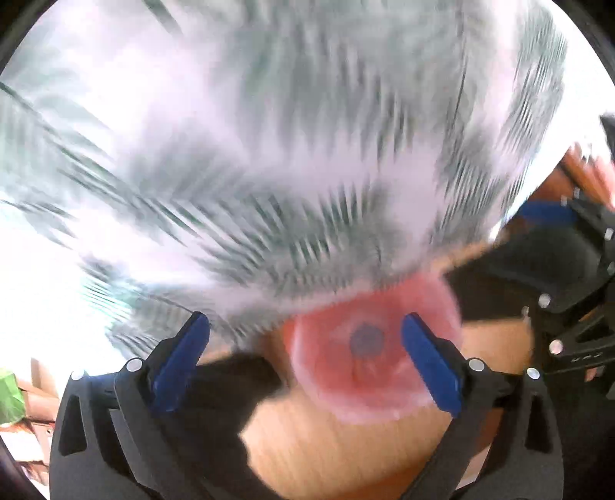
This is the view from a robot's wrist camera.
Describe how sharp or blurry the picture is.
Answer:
Blurry, with noticeable motion blur
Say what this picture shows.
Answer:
A blurry wrist-camera view shows a gripper with blue finger pads near white fabric with a green leaf pattern, with a round pink container and a wood-coloured surface beyond it.
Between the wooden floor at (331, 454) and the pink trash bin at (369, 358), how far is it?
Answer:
325mm
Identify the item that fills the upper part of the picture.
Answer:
White fabric with green palm leaves
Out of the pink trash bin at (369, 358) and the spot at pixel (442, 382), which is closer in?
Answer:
The spot at pixel (442, 382)
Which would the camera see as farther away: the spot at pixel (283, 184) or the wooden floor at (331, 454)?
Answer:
The wooden floor at (331, 454)
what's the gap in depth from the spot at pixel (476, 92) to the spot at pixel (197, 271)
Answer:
62mm
